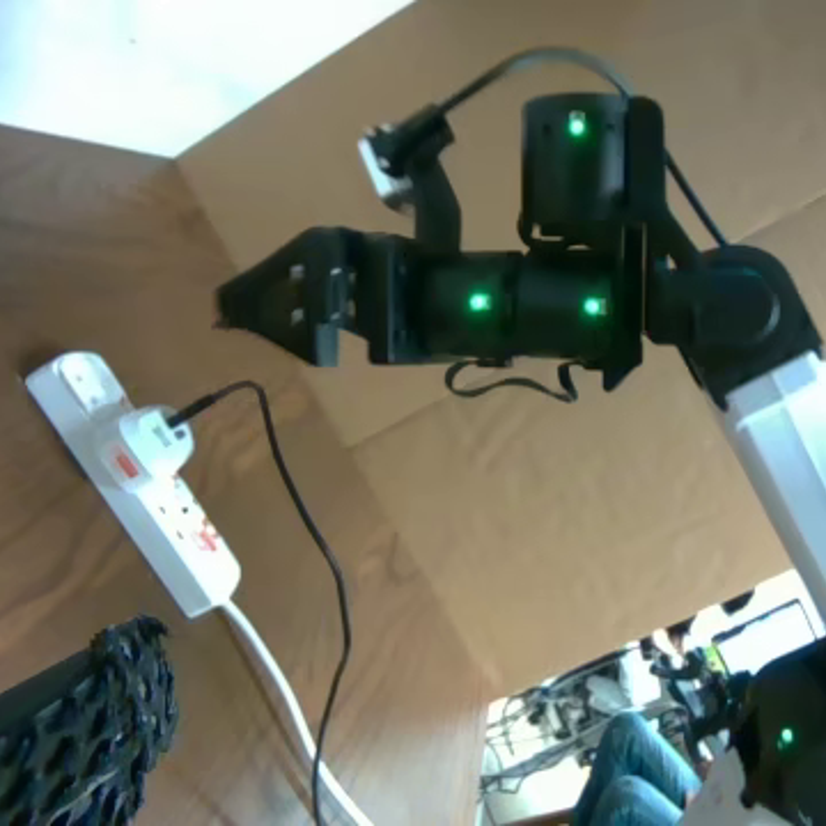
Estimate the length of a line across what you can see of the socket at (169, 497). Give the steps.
Actual size ≈ 20.3 cm
Edges: (70, 355), (233, 588)
Apparent size = sqrt((233 - 70)^2 + (588 - 355)^2) = 284 px
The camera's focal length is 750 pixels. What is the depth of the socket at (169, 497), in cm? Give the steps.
Depth = focal length * actual size / apparent size = 750 * 20.3 / 284 = 53.6 cm
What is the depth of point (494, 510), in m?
0.963
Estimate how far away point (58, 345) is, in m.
0.547
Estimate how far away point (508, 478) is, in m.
0.950
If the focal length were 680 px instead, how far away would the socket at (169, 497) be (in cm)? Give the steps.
Depth = focal length * actual size / apparent size = 680 * 20.3 / 284 = 48.6 cm
